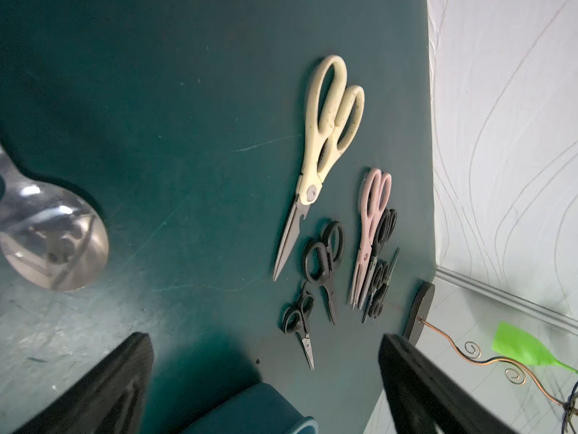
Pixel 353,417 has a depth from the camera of 24.6 in.
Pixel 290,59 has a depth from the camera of 7.3 in.
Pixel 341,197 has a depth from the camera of 11.6 in.
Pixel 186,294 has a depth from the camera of 6.9 in.
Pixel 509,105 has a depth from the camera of 16.0 in.
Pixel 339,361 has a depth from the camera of 17.4 in.
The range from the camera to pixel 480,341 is 31.2 in.
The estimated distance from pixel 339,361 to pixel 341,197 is 11.5 in.
